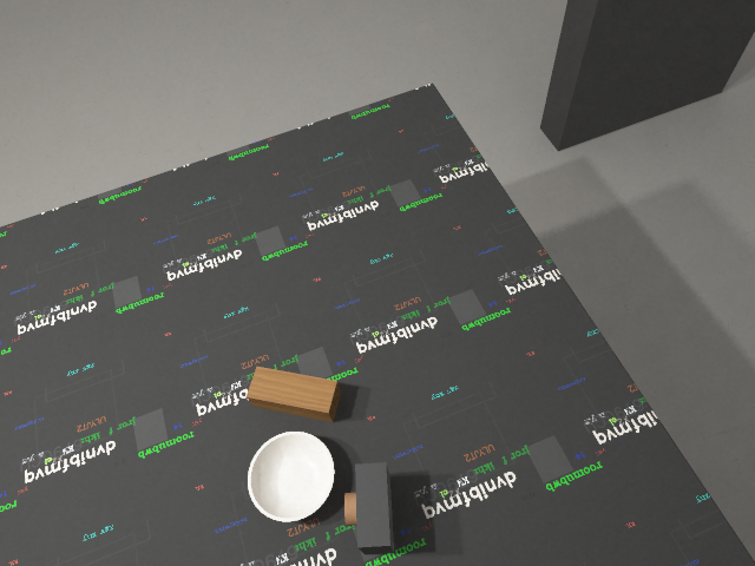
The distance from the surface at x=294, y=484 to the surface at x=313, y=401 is 8 cm.
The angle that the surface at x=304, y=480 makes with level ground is 0°.
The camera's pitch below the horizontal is 59°.
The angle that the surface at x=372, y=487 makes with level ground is 0°.
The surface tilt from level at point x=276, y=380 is 0°.
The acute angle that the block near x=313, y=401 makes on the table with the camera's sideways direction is 13°.
